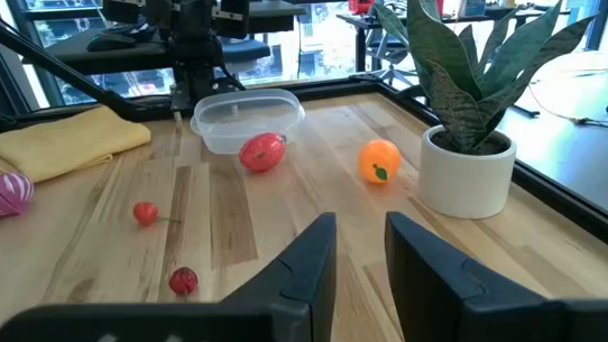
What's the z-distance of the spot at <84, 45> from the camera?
1119 mm
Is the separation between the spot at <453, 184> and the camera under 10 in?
nope
